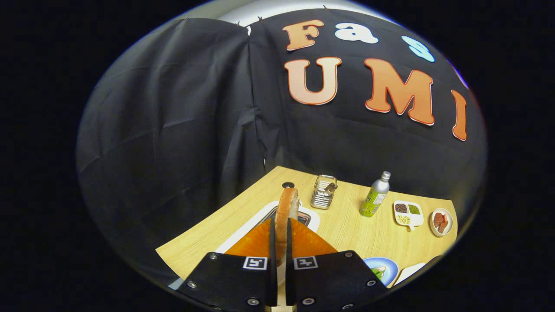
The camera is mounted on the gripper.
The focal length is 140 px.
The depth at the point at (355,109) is 560 mm.
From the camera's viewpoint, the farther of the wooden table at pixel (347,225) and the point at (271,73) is the point at (271,73).
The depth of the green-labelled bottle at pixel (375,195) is 363 mm.
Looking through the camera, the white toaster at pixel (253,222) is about 240 mm away.
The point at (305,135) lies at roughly 797 mm from the camera.
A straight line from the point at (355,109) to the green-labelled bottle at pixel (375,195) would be 451 mm long.
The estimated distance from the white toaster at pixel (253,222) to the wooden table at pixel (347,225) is 314 mm.
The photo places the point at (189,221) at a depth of 624 mm.
